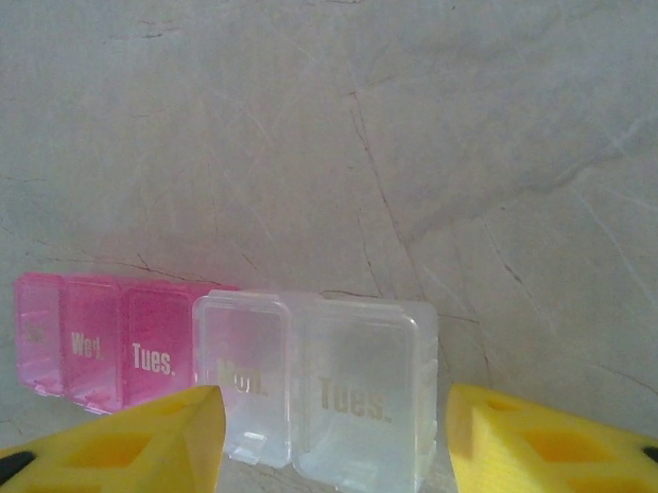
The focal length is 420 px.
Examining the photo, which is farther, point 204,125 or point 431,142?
point 204,125

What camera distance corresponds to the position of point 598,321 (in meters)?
0.086

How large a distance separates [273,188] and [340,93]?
0.032 m

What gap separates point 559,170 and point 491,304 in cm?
3.3

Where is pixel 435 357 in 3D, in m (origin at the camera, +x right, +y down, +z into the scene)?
(0.025, 0.026, 0.097)

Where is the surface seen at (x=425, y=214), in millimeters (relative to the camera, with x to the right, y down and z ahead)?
(23, -8, 102)

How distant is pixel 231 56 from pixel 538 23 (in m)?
0.084

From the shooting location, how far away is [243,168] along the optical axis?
0.413ft

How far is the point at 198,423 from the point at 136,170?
0.103 meters

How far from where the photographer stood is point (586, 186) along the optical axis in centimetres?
8.6

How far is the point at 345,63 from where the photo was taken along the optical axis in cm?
11.0

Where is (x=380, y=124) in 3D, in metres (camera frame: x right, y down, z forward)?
(0.013, -0.031, 0.106)

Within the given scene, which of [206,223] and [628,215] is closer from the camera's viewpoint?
[628,215]

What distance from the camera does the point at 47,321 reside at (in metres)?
0.135

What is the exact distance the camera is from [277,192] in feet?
0.396

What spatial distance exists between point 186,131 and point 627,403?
0.138 metres

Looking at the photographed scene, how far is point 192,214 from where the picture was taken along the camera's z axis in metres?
0.136

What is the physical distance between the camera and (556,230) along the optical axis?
0.089 meters

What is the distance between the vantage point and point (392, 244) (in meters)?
0.105

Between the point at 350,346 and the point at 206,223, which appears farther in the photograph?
the point at 206,223

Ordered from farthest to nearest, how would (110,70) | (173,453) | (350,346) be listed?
(110,70), (350,346), (173,453)

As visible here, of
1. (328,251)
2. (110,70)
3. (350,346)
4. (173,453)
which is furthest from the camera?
(110,70)

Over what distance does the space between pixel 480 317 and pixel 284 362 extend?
46 millimetres
